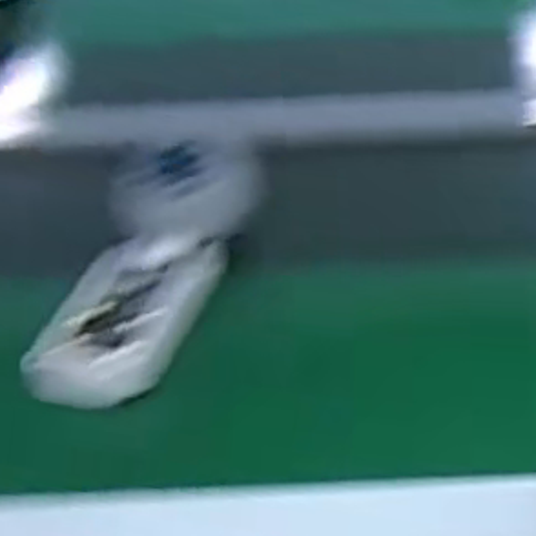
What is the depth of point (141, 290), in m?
0.565
